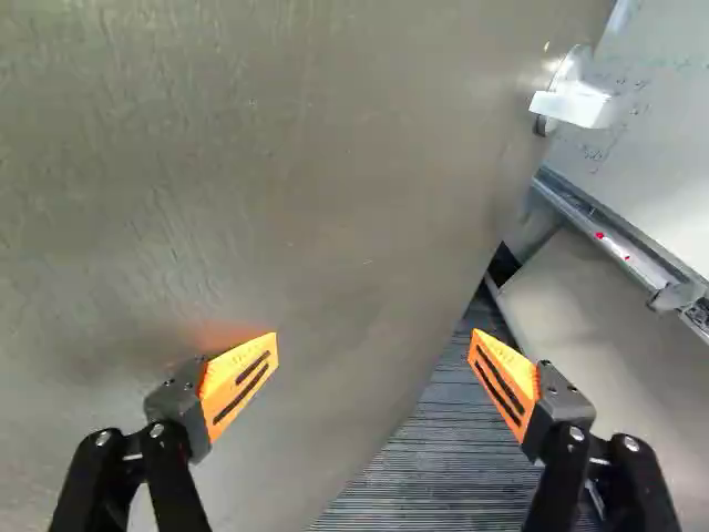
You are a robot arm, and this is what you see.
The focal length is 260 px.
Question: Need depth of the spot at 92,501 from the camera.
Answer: Somewhere near 78 mm.

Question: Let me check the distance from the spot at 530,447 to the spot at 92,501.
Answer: They're about 165 mm apart.

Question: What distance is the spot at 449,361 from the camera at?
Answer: Its depth is about 1163 mm.

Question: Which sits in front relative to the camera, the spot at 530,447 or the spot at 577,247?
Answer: The spot at 530,447 is closer.

